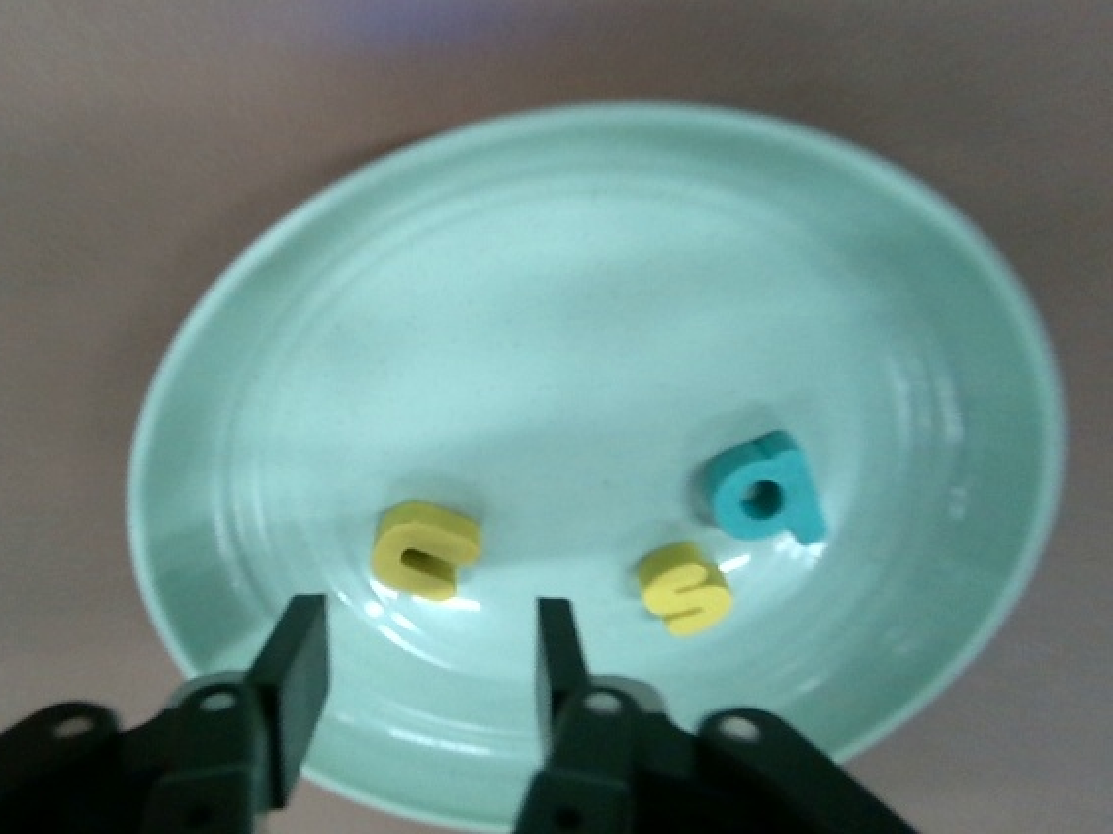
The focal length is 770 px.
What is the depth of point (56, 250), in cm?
15.9
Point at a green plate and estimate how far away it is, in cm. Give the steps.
Location: (344, 340)
Edges: (131, 548), (1052, 364)
Span in the image = √((1052 − 131)² + (548 − 364)²) = 939 px
Physical span ≈ 18.8 cm
Distance from the camera = focal length × physical span ÷ span in the image = 770 × 18.8 ÷ 939 = 15.4 cm
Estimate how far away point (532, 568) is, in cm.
19.6
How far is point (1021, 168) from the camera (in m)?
0.153
